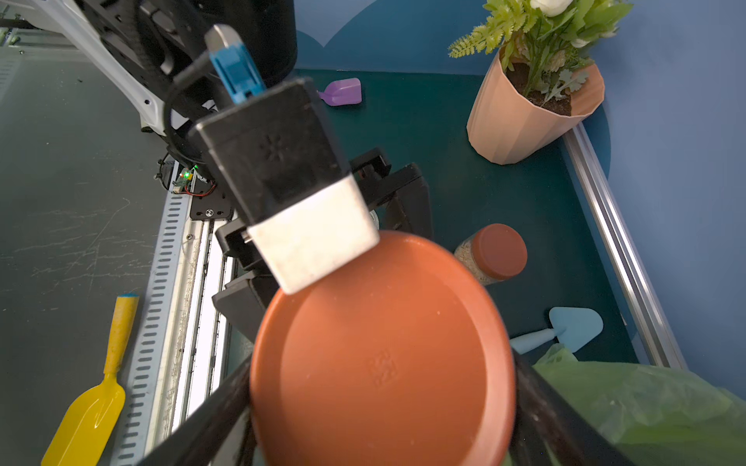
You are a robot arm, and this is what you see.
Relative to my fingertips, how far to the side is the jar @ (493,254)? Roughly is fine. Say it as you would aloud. right eighteen centimetres
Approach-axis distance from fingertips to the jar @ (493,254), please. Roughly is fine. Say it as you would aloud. twenty-eight centimetres
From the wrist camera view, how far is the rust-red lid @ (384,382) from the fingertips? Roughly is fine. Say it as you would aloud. two centimetres
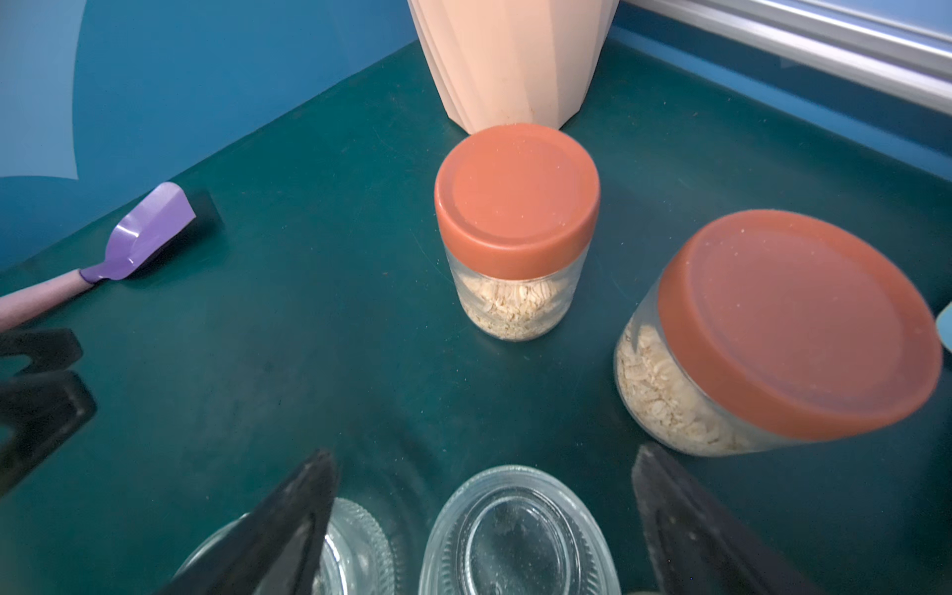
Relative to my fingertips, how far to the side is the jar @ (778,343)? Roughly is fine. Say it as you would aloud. right ten centimetres
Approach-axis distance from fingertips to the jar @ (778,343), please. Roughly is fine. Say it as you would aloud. three centimetres
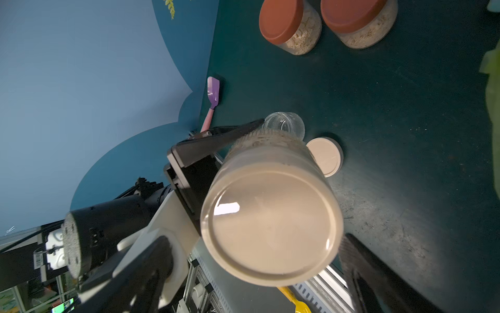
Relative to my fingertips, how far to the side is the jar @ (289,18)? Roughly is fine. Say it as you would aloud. right six centimetres
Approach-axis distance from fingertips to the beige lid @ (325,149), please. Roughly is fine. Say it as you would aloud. twenty-six centimetres
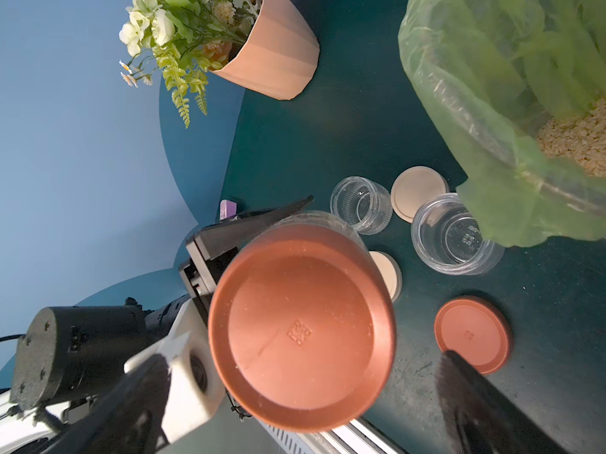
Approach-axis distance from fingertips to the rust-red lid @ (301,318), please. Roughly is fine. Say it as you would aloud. two centimetres
